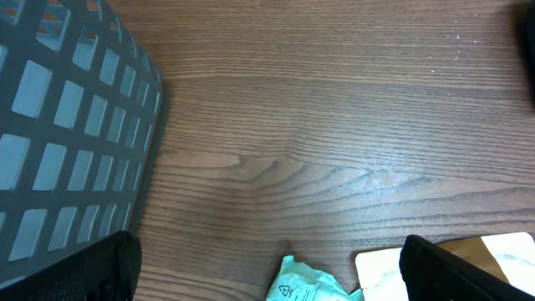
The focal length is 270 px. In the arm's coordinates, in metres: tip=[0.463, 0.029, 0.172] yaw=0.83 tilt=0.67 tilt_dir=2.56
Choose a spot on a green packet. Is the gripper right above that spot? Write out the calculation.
Green packet: at (303, 283)
Spot straight below the gripper: (288, 221)
Offset right in the image ≈ 0.014 m
Offset up in the image ≈ -0.051 m
Image right, in the arm's axes = (cos(yaw), sin(yaw)) = (cos(0.83), sin(0.83)) = (0.675, 0.738)
Image up, in the arm's axes = (-sin(yaw), cos(yaw)) = (-0.738, 0.675)
Move = offset right × image right + offset up × image up = 0.014 × (0.675, 0.738) + (-0.051) × (-0.738, 0.675) = (0.047, -0.024) m
Target = tip + move = (0.463, 0.029) + (0.047, -0.024) = (0.510, 0.005) m
Distance to move = √(0.047² + (-0.024)²) = 0.053 m
Lined up (within 0.02 m)? 0.053 ≥ 0.02, so no
